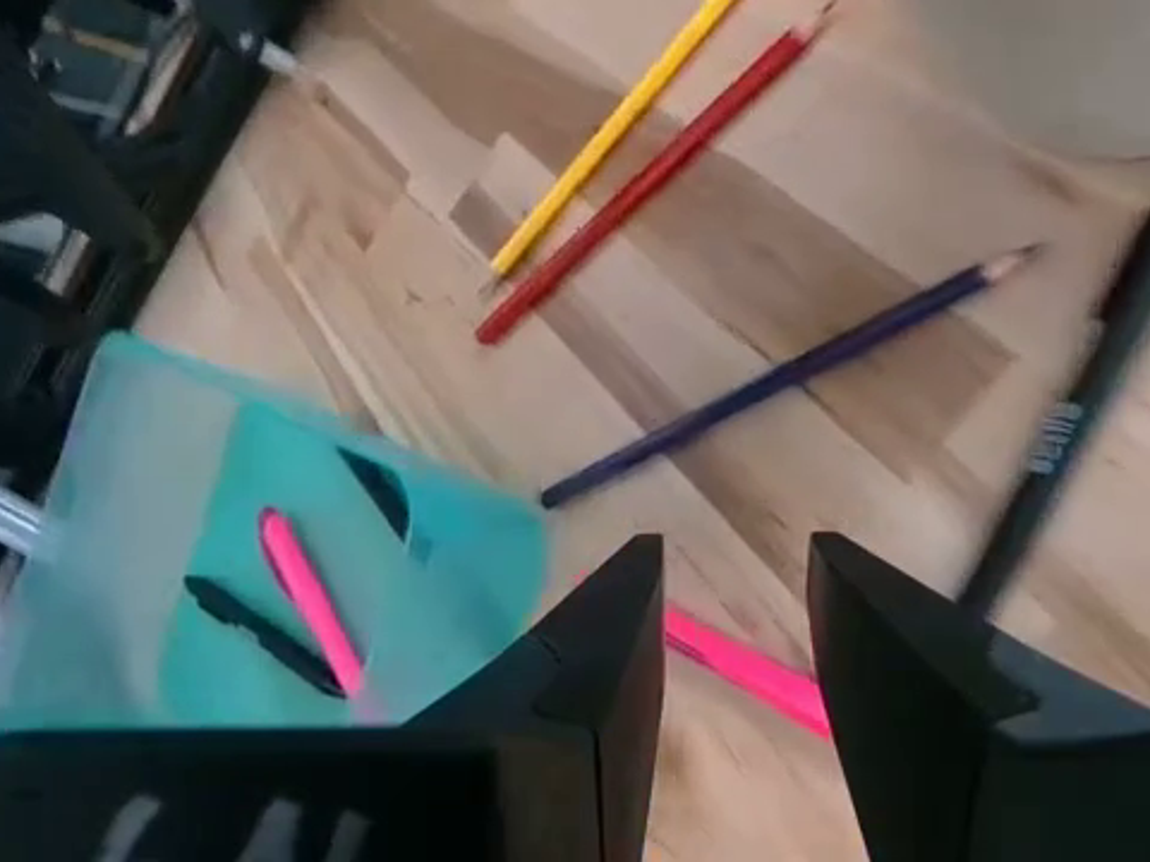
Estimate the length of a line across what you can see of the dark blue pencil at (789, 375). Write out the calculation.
True size: about 17.5 cm
Endpoints: (542, 504), (1037, 246)
Size in the image = sqrt((1037 - 542)^2 + (504 - 246)^2) = 558 px
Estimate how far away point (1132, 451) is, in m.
0.18
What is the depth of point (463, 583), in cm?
24.0
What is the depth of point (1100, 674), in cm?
17.6
